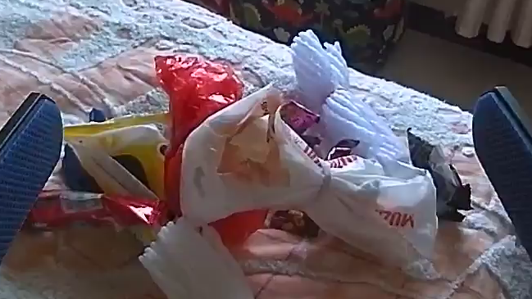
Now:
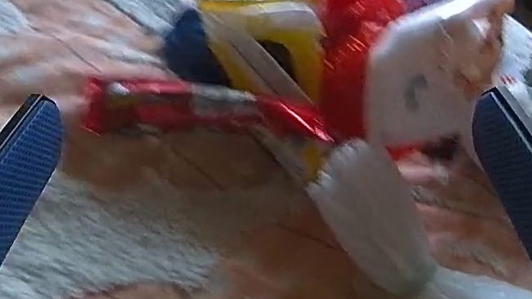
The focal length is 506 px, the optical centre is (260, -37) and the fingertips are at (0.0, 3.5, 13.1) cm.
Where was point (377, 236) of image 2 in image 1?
[197, 297]
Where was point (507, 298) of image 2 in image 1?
out of view
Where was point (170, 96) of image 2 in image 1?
[48, 200]
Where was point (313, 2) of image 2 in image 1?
[164, 120]
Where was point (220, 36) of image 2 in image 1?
[85, 156]
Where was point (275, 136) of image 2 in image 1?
[122, 225]
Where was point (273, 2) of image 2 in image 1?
[123, 125]
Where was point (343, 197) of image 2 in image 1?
[166, 268]
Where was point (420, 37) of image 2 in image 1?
[200, 137]
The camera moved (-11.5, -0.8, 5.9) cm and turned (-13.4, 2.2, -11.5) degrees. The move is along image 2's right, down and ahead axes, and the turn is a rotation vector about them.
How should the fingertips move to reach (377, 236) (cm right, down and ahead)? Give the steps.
In image 1: (197, 297)
Lens distortion: too large to triangulate
Estimated depth ≈ 18.1 cm
Right of the camera ≈ 4.8 cm
Down from the camera ≈ 11.1 cm
Offset = (right, down, depth) - fingertips = (4.8, 11.1, 18.1) - (0.0, 3.5, 13.1) = (4.8, 7.6, 5.0) cm
Is that point where the fingertips would close? no
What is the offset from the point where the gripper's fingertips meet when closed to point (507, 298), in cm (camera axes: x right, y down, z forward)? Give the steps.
In image 1: out of view, so can't triangulate
Estimated depth ≈ 16.5 cm
Right of the camera ≈ 10.8 cm
Down from the camera ≈ 14.6 cm
Offset = (right, down, depth) - fingertips = (10.8, 14.6, 16.5) - (0.0, 3.5, 13.1) = (10.8, 11.1, 3.4) cm
Is that point where the fingertips would close? no
